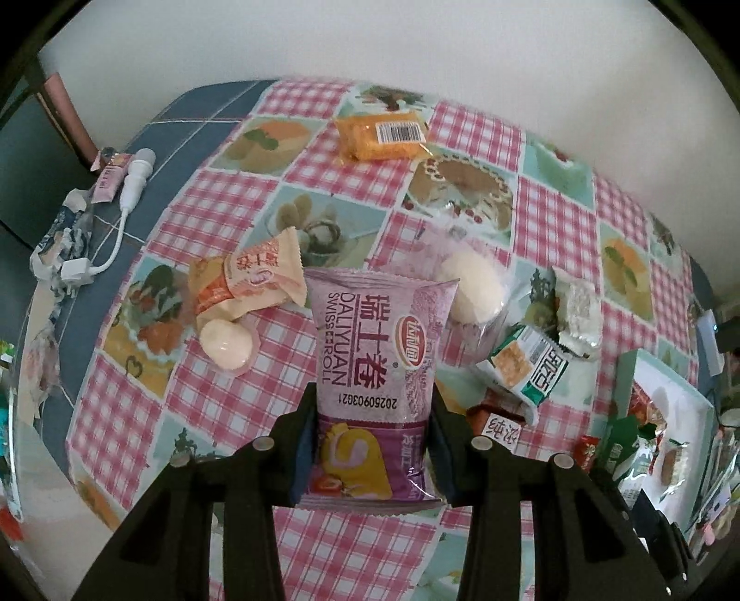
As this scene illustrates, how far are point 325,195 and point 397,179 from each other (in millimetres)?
77

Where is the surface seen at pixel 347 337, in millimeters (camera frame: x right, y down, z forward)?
(-7, 7, 96)

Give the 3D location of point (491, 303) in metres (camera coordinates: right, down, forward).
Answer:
(0.089, -0.010, 0.193)

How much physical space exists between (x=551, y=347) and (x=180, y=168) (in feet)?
1.536

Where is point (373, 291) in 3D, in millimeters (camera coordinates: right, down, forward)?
(2, -9, 100)

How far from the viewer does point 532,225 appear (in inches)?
10.18

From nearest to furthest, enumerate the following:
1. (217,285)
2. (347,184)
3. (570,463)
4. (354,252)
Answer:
(570,463) → (217,285) → (354,252) → (347,184)

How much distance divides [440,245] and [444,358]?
0.281 feet

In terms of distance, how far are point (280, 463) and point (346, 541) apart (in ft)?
0.518

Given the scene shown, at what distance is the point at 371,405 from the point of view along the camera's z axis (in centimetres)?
9.0

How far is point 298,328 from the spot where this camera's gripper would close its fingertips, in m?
0.107

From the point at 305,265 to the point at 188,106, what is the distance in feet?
1.600

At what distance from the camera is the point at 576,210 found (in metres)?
0.268

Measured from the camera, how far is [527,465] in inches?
2.57

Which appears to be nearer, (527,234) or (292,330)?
(292,330)

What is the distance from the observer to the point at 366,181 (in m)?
0.269

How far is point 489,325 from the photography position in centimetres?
22.2

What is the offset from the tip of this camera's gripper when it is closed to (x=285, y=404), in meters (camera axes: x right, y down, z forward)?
(-0.062, 0.030, 0.068)

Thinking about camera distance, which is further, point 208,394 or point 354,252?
point 354,252

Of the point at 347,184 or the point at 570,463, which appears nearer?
the point at 570,463

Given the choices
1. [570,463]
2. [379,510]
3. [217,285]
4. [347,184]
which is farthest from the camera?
[347,184]

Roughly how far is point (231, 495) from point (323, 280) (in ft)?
0.256

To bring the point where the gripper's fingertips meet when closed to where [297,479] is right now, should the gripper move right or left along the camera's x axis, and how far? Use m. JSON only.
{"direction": "left", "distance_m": 0.020}

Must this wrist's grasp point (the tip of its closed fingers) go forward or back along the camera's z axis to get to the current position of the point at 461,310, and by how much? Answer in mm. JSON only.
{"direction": "forward", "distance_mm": 63}

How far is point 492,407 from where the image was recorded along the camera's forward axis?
0.581 feet

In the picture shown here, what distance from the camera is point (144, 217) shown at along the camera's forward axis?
0.844 ft

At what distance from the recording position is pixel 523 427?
0.638 ft
